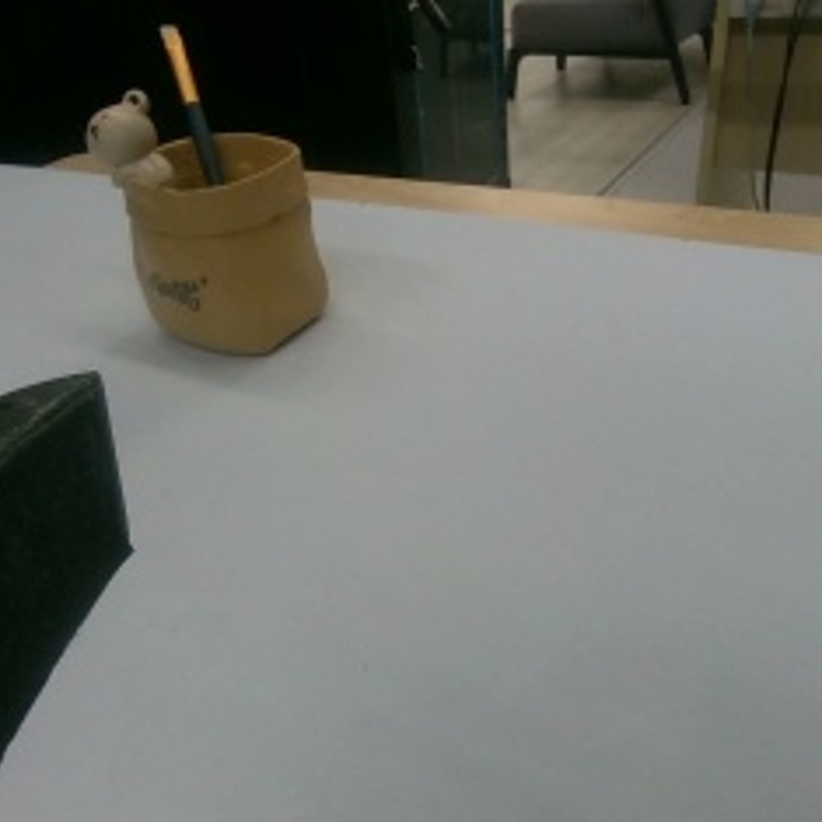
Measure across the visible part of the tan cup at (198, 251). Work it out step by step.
Physical size ≈ 7.8 cm
Endpoints: (134, 265), (309, 229)
Size in the image = √((309 - 134)² + (265 - 229)²) = 179 px
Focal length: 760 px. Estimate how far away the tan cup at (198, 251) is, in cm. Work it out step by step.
Depth = focal length × physical size / size in the image = 760 × 7.8 / 179 = 33.1 cm
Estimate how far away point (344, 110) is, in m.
1.514
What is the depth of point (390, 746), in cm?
17.9
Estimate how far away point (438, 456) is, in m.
0.269
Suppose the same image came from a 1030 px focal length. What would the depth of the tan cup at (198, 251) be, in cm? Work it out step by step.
Depth = focal length × physical size / size in the image = 1030 × 7.8 / 179 = 44.9 cm
